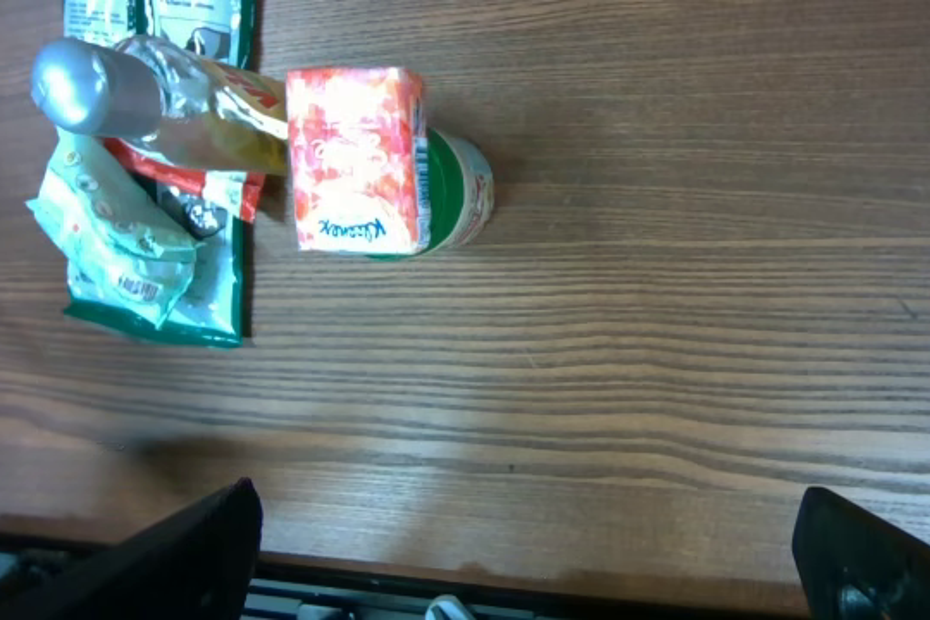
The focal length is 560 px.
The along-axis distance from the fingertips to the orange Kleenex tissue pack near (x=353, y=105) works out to 162 millimetres.
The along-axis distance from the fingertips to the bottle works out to 160 millimetres.
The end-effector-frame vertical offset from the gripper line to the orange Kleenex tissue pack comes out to 53 millimetres up.
